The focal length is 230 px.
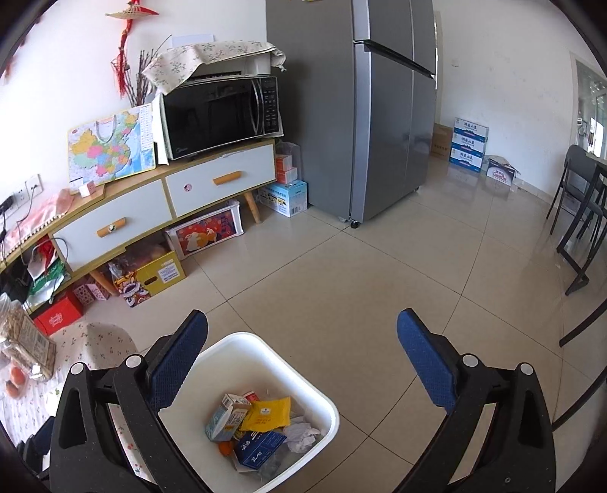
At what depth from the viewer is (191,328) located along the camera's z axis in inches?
3.40

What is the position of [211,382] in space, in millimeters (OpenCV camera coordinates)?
(-163, 237, 341)

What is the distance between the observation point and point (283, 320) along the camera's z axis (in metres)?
0.69

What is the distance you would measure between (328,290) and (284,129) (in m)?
0.82

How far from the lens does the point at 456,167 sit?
80.54 inches

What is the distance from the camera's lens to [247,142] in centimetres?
89.1

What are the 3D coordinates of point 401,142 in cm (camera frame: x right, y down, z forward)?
(47.9, -51.7, 99.1)

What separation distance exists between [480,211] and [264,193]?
55.35 inches

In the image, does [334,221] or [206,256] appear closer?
[206,256]

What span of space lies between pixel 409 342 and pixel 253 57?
3.179 ft

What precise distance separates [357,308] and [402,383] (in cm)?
28.5

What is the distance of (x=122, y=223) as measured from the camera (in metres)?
0.63

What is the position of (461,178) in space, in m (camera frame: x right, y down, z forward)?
(1.491, -0.656, 1.768)

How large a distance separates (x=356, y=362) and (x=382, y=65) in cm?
102.6

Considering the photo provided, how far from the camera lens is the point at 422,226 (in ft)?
3.54

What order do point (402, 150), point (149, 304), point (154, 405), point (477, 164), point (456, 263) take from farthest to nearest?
point (477, 164) > point (402, 150) > point (456, 263) > point (149, 304) > point (154, 405)

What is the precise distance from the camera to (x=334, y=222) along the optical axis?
112.6 cm

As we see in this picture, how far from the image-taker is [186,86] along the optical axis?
550 mm

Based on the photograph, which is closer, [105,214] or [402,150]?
[105,214]

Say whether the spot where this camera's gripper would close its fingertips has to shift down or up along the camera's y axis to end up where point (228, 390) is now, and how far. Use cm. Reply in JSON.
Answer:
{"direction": "down", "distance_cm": 24.8}

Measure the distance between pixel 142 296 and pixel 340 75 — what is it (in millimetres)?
1139

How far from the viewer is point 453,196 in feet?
4.60

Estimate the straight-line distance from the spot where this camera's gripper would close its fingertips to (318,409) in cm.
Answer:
25.7

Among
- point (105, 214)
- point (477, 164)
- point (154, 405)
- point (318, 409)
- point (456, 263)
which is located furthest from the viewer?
point (477, 164)

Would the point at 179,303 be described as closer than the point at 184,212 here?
Yes

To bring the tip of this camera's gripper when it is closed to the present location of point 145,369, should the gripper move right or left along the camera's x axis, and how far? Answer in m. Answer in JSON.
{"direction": "left", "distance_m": 0.056}

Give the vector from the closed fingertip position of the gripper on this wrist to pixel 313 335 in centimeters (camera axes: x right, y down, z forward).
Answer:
(2.7, 21.6, 51.6)
